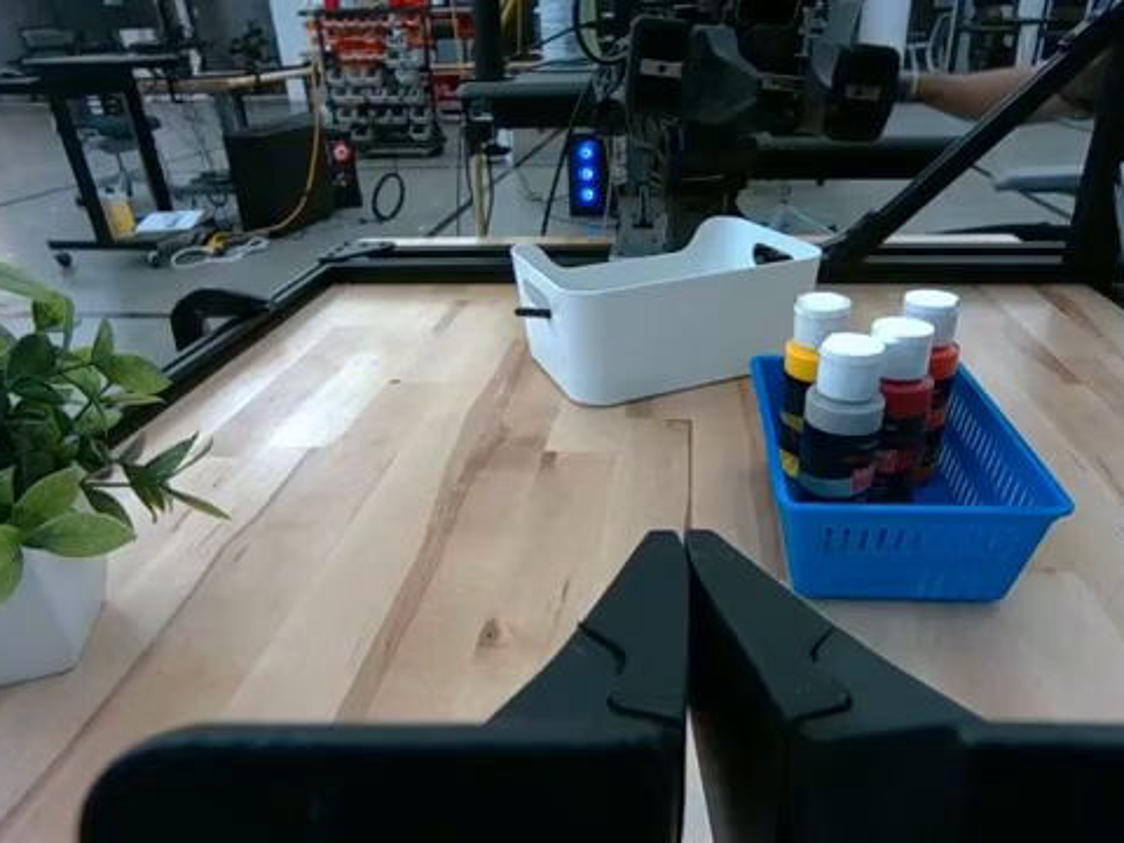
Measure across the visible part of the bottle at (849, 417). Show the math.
True span ≈ 3.2 cm
Opposite edges: (803, 413), (880, 420)
Span in the image = √((880 − 803)² + (420 − 413)²) = 77 px
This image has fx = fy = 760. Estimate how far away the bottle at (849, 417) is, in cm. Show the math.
Depth = focal length × true span ÷ span in the image = 760 × 3.2 ÷ 77 = 31.6 cm
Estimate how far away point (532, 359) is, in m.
0.577
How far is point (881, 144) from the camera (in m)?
1.110
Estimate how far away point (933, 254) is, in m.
0.744
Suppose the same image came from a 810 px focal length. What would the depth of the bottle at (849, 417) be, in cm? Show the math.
Depth = focal length × true span ÷ span in the image = 810 × 3.2 ÷ 77 = 33.7 cm
